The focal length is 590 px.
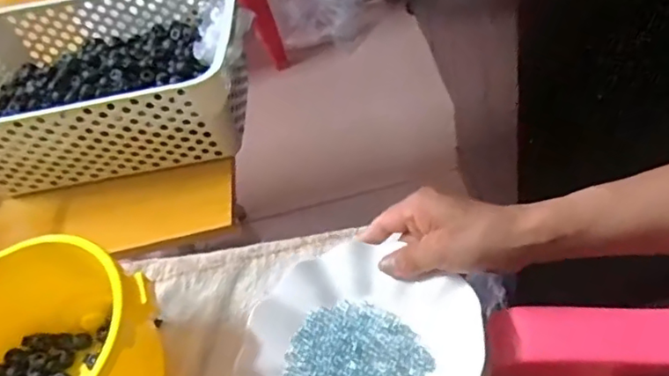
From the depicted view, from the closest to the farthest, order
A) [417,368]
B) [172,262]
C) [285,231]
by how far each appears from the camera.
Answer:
[417,368]
[172,262]
[285,231]

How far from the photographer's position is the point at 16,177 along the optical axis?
2.173ft

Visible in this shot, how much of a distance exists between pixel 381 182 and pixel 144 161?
111.0cm

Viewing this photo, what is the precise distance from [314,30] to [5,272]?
121.5 cm

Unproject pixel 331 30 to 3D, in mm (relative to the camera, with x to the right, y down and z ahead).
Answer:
(1, -409, 1584)

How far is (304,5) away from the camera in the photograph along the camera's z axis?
1682 mm

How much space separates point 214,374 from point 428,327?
0.601 feet

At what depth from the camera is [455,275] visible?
45.1 centimetres

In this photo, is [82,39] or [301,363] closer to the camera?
[301,363]

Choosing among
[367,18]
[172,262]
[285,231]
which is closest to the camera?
[172,262]

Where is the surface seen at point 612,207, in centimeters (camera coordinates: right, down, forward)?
(20.7, 1.4, 41.6)

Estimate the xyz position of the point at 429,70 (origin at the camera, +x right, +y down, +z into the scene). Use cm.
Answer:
(26.4, -31.5, 160.2)

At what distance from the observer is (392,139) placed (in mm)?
1665

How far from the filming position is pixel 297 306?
1.588ft

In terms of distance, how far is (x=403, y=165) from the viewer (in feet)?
5.63

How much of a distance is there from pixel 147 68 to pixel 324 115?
101.8cm

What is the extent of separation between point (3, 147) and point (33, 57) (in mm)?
175

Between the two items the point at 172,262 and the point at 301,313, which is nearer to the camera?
the point at 301,313

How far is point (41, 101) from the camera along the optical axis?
2.121 feet

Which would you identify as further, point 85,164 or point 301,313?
point 85,164

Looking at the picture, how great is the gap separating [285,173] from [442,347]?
1258 millimetres

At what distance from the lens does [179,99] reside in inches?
23.12

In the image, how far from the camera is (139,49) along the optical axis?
2.284 feet
